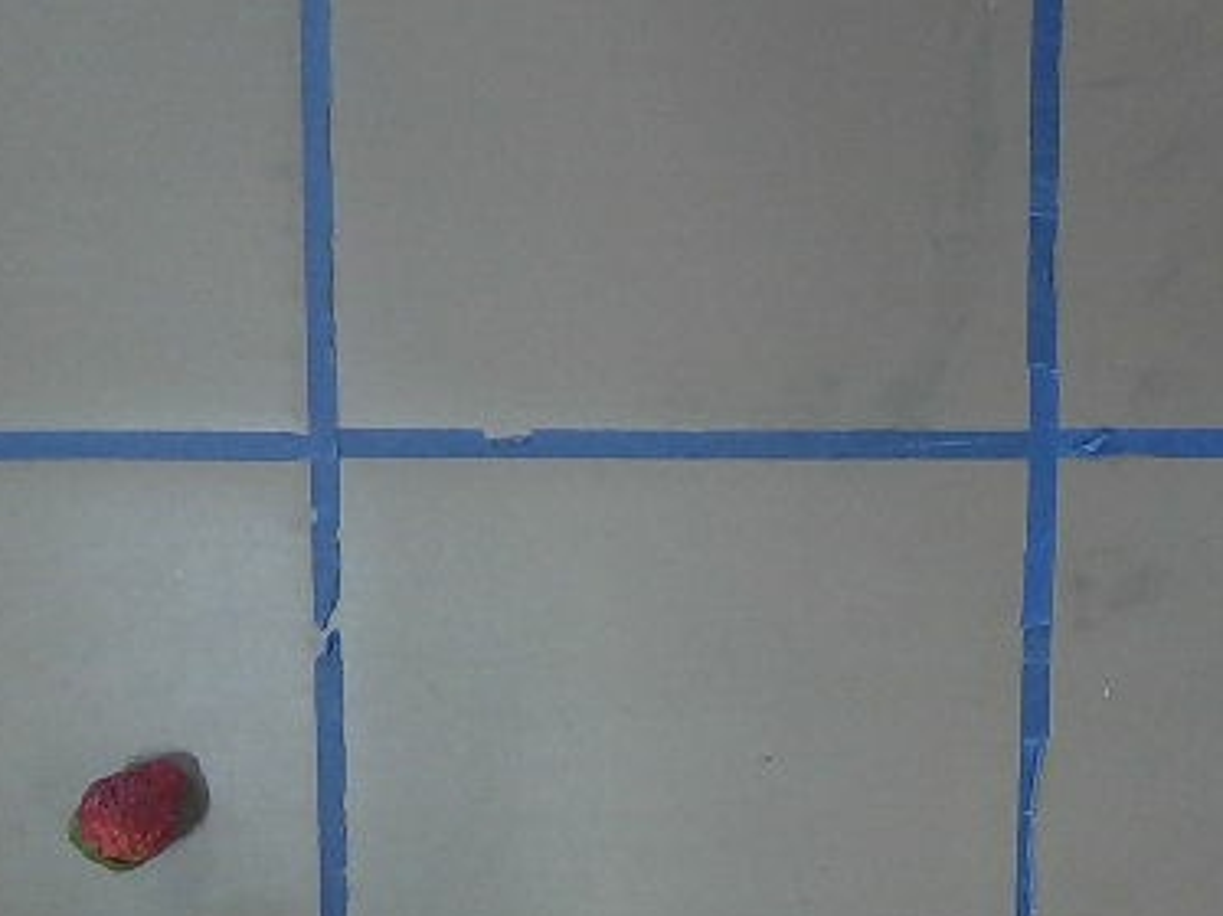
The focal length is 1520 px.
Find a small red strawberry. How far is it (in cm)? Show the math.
Position in the image: (135, 812)
Edge pixels: (119, 774), (158, 853)
Apparent span = sqrt((158 - 119)^2 + (853 - 774)^2) = 88 px
Real span: about 3.0 cm
Depth = focal length * real span / apparent span = 1520 * 3.0 / 88 = 51.8 cm
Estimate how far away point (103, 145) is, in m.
0.505
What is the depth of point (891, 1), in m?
0.501
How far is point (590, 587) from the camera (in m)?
0.521
